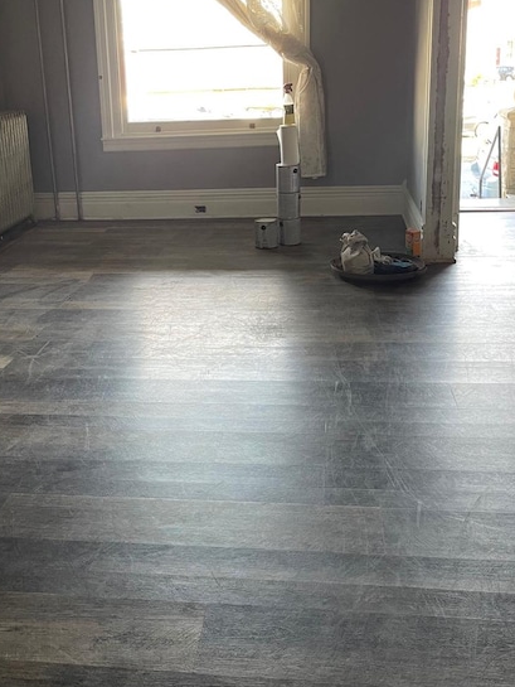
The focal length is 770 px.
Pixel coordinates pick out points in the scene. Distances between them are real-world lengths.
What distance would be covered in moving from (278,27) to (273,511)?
14.4 feet

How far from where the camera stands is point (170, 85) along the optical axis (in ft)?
19.7

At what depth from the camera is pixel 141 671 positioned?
1.86 m

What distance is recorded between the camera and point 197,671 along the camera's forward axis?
186 cm

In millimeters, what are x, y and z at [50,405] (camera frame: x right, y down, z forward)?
(-861, 256, 3176)

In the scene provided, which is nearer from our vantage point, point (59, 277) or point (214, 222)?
point (59, 277)

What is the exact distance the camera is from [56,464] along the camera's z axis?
2.73 m

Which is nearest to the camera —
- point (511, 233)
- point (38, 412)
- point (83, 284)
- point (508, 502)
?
point (508, 502)

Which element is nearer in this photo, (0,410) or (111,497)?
(111,497)

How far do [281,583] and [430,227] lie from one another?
330 centimetres

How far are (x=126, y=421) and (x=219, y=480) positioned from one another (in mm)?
581

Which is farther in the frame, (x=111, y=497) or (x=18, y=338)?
(x=18, y=338)

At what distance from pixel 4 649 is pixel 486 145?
8099 millimetres

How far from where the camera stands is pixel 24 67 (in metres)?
6.04

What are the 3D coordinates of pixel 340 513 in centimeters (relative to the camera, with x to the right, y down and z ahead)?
(25, 52, 244)

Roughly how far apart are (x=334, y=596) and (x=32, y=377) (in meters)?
1.88

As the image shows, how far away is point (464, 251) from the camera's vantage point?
521 centimetres

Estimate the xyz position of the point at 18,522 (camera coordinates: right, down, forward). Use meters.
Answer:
(-0.75, 0.56, 2.41)

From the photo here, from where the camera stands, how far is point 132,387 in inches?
130

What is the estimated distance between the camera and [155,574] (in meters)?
2.18

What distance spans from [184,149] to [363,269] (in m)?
2.31

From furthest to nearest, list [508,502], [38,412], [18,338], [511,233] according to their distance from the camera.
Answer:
1. [511,233]
2. [18,338]
3. [38,412]
4. [508,502]

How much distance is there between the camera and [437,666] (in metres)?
1.88
